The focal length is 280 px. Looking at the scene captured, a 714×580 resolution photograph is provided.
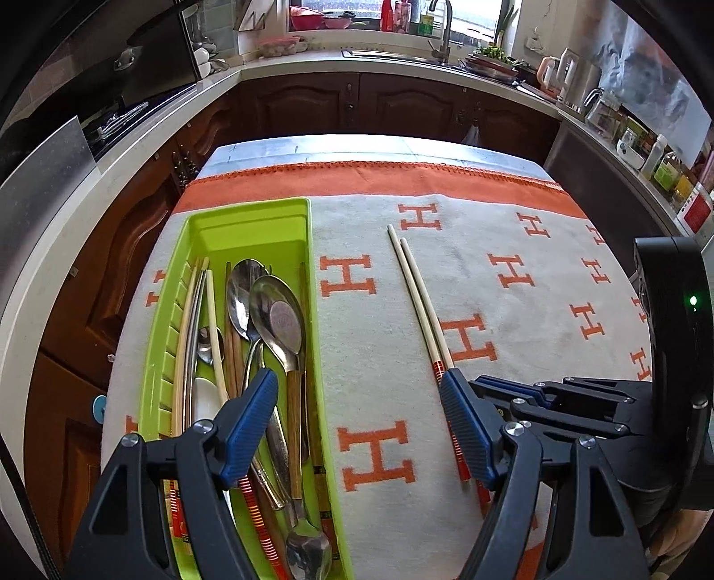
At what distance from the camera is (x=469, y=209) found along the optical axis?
1.013 ft

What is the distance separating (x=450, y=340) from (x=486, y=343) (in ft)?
0.111

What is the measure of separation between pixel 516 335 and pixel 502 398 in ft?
0.320

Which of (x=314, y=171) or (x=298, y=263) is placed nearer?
(x=298, y=263)

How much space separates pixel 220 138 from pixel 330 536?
2.536 feet

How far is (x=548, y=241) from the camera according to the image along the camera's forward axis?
0.294m

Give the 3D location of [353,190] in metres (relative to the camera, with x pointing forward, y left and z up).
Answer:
(0.311, 0.002, 0.135)

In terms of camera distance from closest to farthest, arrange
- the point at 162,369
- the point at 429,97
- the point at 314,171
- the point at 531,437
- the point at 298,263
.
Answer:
the point at 531,437 < the point at 162,369 < the point at 298,263 < the point at 314,171 < the point at 429,97

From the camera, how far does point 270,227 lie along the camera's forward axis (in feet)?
0.786

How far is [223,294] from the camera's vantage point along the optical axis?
0.218m

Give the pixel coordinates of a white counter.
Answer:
(312, 64)

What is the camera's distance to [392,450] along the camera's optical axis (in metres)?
0.162

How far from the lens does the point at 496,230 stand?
0.957 ft

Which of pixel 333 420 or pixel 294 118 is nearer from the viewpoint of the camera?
pixel 333 420

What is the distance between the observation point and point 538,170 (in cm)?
43.8

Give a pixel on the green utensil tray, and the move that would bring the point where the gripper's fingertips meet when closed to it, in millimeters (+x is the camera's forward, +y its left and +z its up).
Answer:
(250, 223), offset (101, 97, 108)

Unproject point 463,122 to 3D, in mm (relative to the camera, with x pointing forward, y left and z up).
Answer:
(713, -359, 597)

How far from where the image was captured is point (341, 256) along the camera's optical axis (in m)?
0.251

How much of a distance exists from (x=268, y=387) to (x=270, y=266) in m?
0.150
